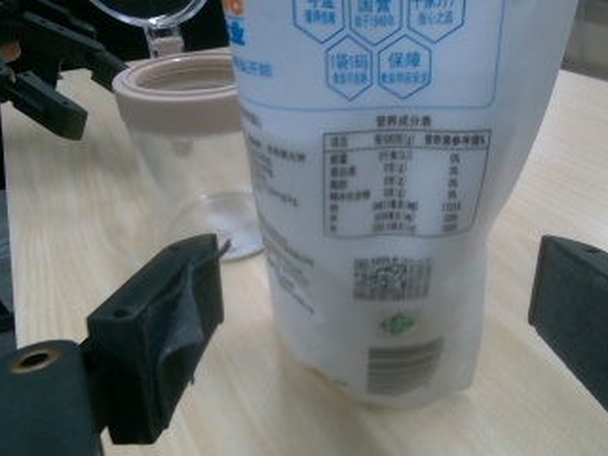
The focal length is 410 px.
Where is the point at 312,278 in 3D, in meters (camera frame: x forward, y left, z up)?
(0.122, -0.003, -0.015)

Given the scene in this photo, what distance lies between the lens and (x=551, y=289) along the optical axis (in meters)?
0.084

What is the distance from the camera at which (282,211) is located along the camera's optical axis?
0.115m

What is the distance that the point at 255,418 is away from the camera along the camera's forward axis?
161 mm

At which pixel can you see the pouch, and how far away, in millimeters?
[382,190], 101 millimeters

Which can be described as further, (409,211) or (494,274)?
(494,274)

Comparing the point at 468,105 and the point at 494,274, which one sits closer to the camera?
the point at 468,105

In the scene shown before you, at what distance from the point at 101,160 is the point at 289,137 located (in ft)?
0.939

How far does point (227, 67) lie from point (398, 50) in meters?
0.164

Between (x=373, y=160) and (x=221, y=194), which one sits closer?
(x=373, y=160)

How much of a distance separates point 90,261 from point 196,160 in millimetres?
96

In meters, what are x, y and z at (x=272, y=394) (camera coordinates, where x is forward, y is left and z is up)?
(0.169, 0.012, -0.068)

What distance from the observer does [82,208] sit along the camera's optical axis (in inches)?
11.25

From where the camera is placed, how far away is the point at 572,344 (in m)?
0.078

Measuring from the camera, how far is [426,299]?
11.8 cm

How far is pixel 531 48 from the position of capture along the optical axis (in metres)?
0.086

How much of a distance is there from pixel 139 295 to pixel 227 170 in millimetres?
136

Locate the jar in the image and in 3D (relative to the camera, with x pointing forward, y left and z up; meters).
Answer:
[183,143], at (0.193, 0.054, 0.038)

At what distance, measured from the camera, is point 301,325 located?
0.142 m
